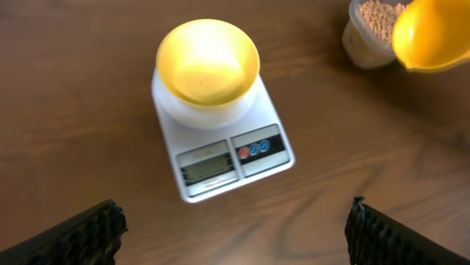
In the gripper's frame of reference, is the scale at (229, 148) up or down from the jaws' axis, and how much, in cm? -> down 8.3 cm
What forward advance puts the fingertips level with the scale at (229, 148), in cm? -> around 20.0 cm
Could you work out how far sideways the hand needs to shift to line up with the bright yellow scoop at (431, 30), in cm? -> right 17.8 cm
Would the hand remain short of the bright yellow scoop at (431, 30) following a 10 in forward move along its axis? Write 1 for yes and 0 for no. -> 0
